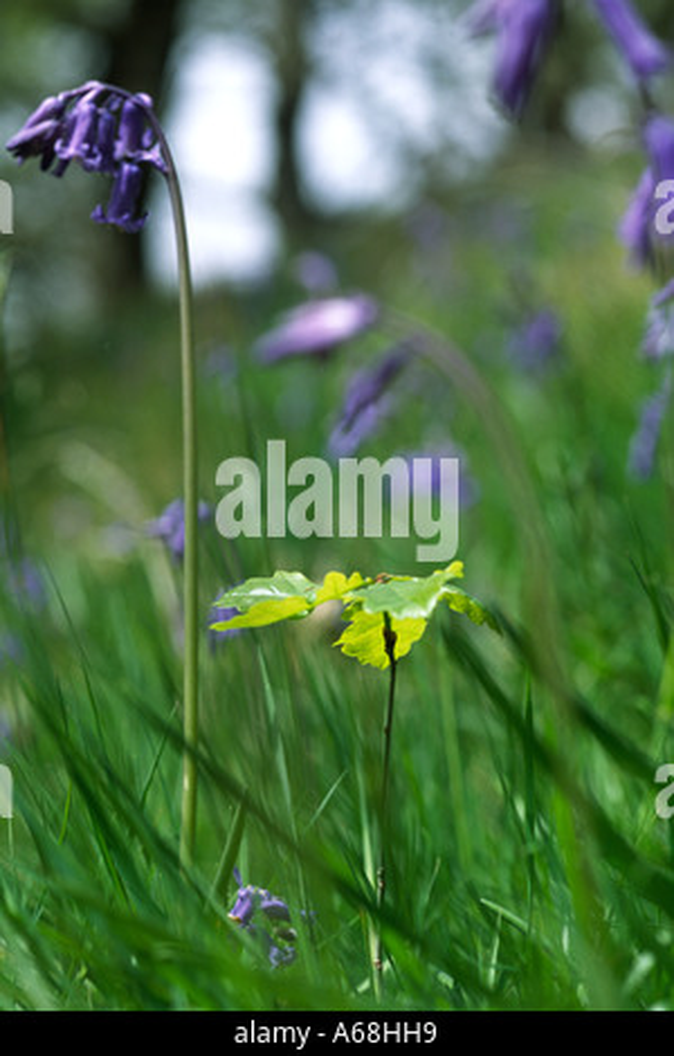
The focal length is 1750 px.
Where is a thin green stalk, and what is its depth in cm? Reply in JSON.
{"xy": [189, 517], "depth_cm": 47.0}
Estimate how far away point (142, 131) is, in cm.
51.0
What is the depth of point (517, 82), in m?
0.482
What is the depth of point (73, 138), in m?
0.498
